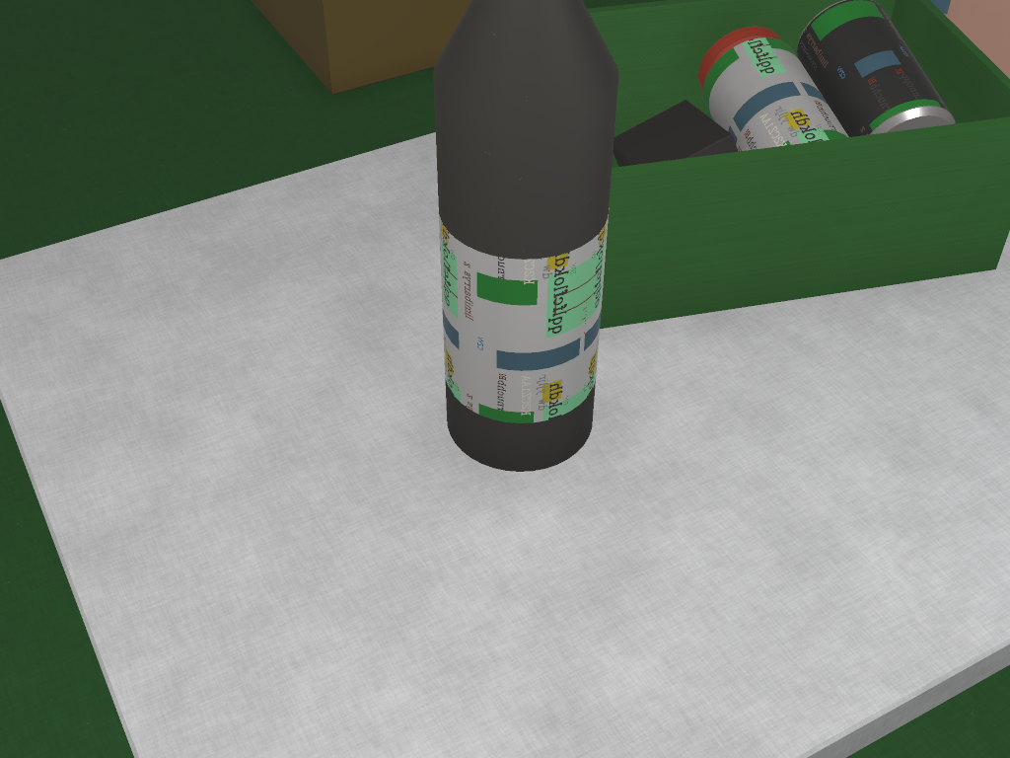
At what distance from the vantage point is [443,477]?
2.342 ft

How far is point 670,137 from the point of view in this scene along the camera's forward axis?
0.845 metres

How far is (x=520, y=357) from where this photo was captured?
65.6 cm

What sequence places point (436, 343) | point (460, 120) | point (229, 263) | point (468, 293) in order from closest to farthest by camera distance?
point (460, 120), point (468, 293), point (436, 343), point (229, 263)

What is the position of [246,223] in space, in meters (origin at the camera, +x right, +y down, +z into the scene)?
(-0.185, -0.111, 0.889)

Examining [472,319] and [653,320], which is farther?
[653,320]

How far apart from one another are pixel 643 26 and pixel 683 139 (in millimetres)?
106

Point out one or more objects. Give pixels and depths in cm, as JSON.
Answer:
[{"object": "can", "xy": [868, 71], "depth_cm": 81.4}]

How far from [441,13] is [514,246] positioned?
171.7 centimetres

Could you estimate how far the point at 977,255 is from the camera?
841mm

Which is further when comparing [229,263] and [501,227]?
[229,263]

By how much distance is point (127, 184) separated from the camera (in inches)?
79.13

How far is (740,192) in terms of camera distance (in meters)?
0.757

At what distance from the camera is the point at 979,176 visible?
2.600ft

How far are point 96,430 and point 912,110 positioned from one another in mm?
543

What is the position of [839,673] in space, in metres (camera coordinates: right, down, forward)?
(0.167, 0.147, 0.620)

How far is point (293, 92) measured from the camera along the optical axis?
2.218 metres

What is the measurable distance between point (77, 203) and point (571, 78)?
1587mm
